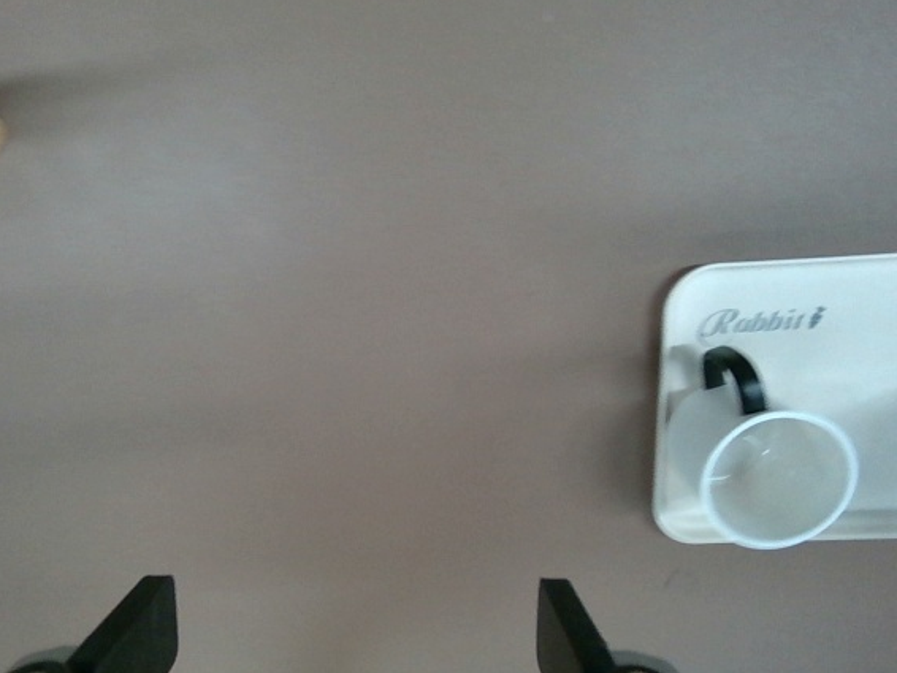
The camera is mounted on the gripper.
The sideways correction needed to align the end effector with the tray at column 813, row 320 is 31.5 cm to the right.
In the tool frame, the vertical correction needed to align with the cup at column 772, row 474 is 3.4 cm down.
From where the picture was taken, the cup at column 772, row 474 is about 45.3 cm away.
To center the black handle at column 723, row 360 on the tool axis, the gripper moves 22.4 cm to the right and 5.4 cm up.
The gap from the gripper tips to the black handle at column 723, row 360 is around 33.3 cm.
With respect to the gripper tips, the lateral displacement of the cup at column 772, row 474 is 29.0 cm to the right.
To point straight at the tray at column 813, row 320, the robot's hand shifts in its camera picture up.
